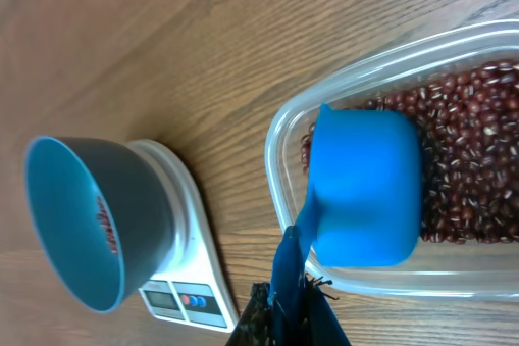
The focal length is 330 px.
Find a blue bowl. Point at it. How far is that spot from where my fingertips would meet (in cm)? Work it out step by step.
Where the fingertips would meet: at (297, 301), depth ≈ 9.5 cm
Blue bowl: at (130, 231), depth ≈ 26.0 cm
Ahead = object depth - fingertip depth = 26.0 - 9.5 = 16.5 cm
Right of the fingertips ≈ -13.2 cm
Down from the fingertips ≈ 0.5 cm
Total distance = √(ahead² + right² + down²) = √(16.5² + (-13.2)² + 0.5²) = 21.1 cm
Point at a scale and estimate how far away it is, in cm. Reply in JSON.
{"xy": [186, 295], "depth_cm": 37.2}
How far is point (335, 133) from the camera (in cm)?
16.7
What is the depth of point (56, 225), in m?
0.352
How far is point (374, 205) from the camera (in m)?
0.160
